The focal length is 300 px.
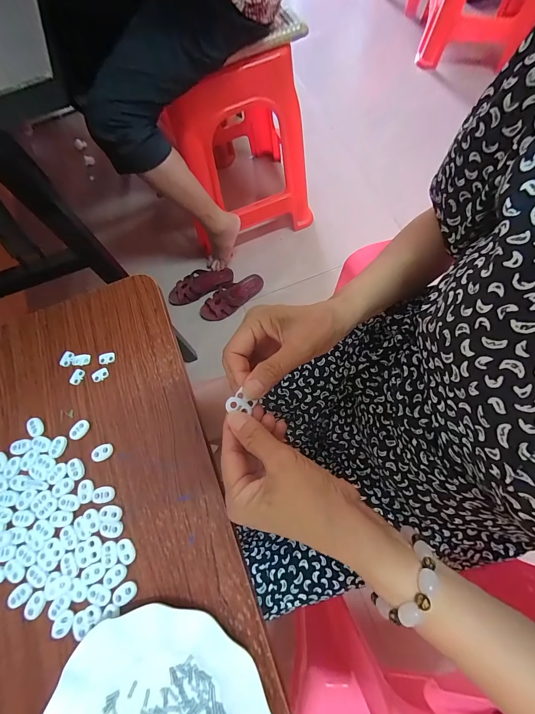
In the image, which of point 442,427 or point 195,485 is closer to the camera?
point 442,427

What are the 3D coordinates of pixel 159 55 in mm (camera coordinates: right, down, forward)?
(-192, -536, 532)

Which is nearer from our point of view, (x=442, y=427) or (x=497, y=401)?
(x=497, y=401)

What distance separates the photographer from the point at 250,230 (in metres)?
1.039

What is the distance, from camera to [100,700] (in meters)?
0.256

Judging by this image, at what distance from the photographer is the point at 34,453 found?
0.327 meters

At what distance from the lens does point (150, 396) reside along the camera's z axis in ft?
1.139

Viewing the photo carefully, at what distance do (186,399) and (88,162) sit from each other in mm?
1347

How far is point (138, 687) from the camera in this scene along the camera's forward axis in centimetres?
25.9

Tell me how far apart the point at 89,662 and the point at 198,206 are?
2.712ft

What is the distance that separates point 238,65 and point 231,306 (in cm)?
55.3

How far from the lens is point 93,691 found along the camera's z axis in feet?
0.833

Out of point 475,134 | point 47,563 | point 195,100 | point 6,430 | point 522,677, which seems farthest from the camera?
point 195,100

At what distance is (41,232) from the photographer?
406mm

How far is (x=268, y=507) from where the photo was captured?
200mm

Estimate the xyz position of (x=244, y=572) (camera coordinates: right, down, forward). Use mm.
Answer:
(-22, 205, 285)

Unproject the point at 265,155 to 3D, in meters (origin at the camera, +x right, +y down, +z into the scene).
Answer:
(-0.009, -0.811, 1.202)

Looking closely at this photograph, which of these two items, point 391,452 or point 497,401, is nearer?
point 497,401

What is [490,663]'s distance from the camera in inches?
6.81

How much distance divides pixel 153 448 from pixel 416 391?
289 millimetres

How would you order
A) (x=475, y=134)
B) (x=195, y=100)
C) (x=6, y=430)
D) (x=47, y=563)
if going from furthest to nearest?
1. (x=195, y=100)
2. (x=6, y=430)
3. (x=47, y=563)
4. (x=475, y=134)

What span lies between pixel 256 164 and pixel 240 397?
1.248 m

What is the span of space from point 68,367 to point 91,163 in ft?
4.095
